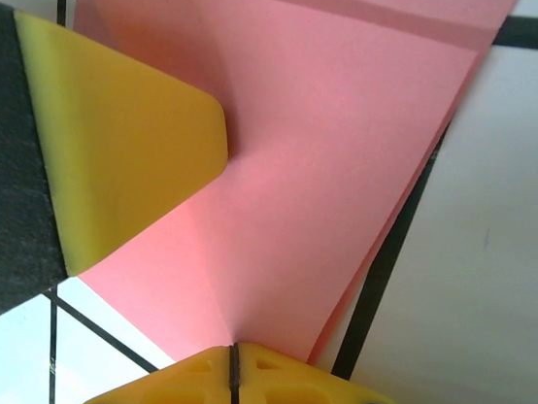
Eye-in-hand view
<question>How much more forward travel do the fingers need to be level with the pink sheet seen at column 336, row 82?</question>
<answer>0.6 cm</answer>
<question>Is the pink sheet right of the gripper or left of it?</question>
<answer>right</answer>
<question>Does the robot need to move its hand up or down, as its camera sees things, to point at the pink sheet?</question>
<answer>up</answer>
